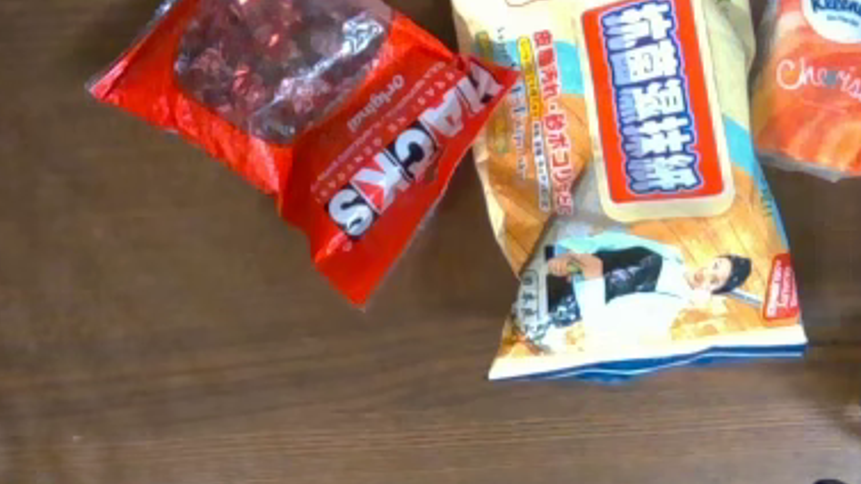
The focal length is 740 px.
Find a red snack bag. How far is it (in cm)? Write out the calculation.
Pixel: (279, 67)
Edges: (241, 175), (380, 2)
Size in the image = sqrt((380 - 241)^2 + (175 - 2)^2) = 222 px
True size ≈ 9.1 cm
Depth = focal length * true size / size in the image = 740 * 9.1 / 222 = 30.3 cm
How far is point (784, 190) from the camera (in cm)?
32.9
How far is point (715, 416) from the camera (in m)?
0.33
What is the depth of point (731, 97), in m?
0.29
